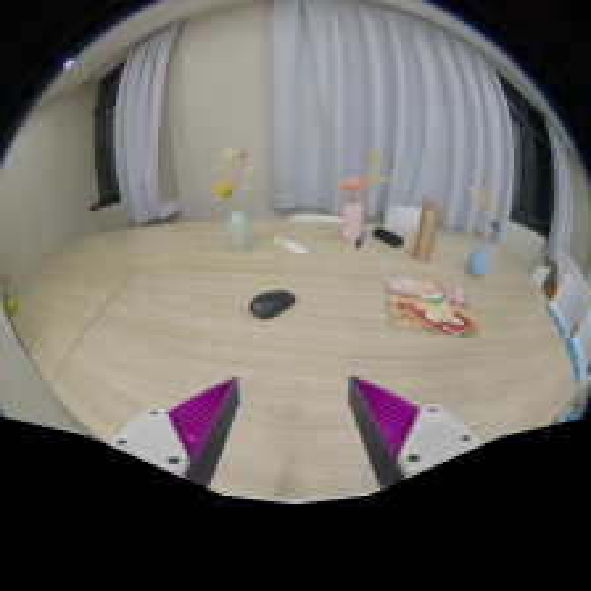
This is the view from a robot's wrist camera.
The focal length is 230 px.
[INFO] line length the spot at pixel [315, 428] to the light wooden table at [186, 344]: 29.6 cm
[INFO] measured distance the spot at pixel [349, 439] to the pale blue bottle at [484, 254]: 71.2 cm
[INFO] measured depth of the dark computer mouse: 48.2 cm
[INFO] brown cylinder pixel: [423, 233]
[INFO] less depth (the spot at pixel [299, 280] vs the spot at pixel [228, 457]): the spot at pixel [228, 457]
